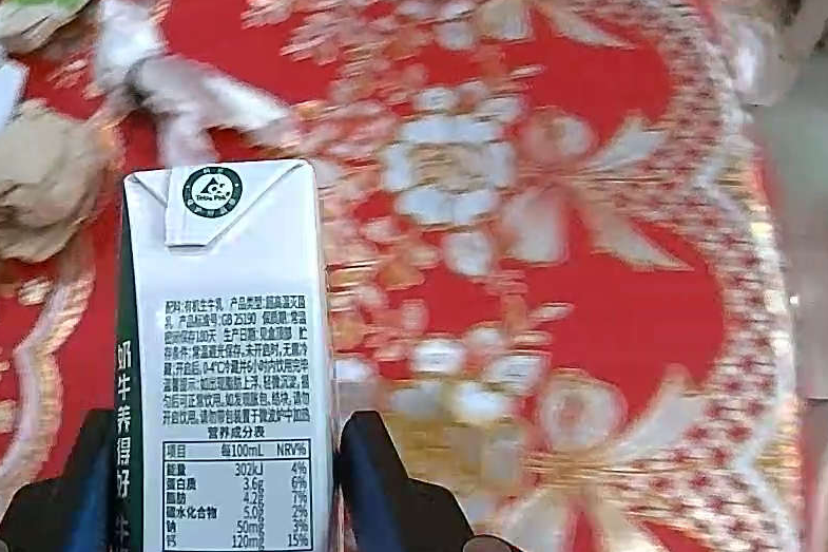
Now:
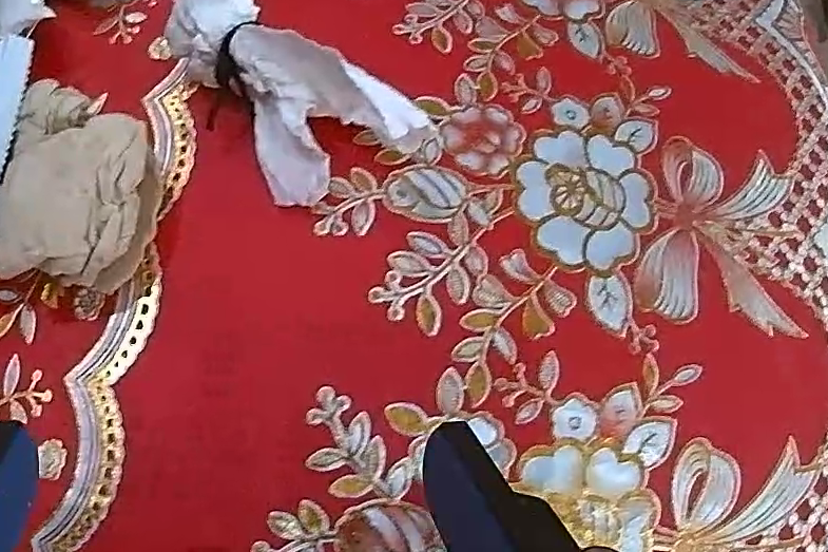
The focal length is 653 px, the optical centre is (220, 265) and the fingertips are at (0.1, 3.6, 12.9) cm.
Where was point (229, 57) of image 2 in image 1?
[133, 86]
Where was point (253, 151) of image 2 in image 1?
[158, 158]
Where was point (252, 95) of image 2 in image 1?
[155, 115]
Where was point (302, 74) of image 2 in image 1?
[194, 94]
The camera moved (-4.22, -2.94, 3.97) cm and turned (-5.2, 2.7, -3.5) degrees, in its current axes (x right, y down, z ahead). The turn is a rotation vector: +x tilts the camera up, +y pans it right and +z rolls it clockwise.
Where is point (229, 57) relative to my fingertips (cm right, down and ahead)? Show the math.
Same point in image 1: (133, 86)
Lens distortion: small
Corrected for the turn = (133, 86) rotated by (5.2, -2.7, 3.5) degrees = (112, 13)
Shift in x = 112 - 229 = -117 px
Pixels from centre = 112 - 220 = -108 px
Depth = (focal length * move right - pixels from centre * move ahead) / shift = (653 * (-4.22) - (-108) * 3.97) / (-117) = (-2755.66 - (-428.76)) / (-117) = -2326.9 / (-117) = 19.9 cm
Right of the camera ~ 0.3 cm
Down from the camera ~ -6.6 cm
Offset = (right, down, depth) - fingertips = (0.3, -6.6, 19.9) - (0.1, 3.6, 12.9) = (0.2, -10.2, 7.0) cm
Between the fingers? no
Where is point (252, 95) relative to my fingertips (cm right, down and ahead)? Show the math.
Same point in image 1: (155, 115)
Lens distortion: small
Corrected for the turn = (155, 115) rotated by (5.2, -2.7, 3.5) degrees = (133, 45)
Shift in x = 133 - 252 = -119 px
Pixels from centre = 133 - 220 = -87 px
Depth = (focal length * move right - pixels from centre * move ahead) / shift = (653 * (-4.22) - (-87) * 3.97) / (-119) = (-2755.66 - (-345.39)) / (-119) = -2410.27 / (-119) = 20.3 cm
Right of the camera = (x - centre x) * depth / focal length = (252 - 220) * 20.3 / 653 = 1.0 cm
Down from the camera = (y - centre y) * depth / focal length = (95 - 265) * 20.3 / 653 = -5.3 cm
Offset = (right, down, depth) - fingertips = (1.0, -5.3, 20.3) - (0.1, 3.6, 12.9) = (0.9, -8.9, 7.4) cm
Between the fingers? no
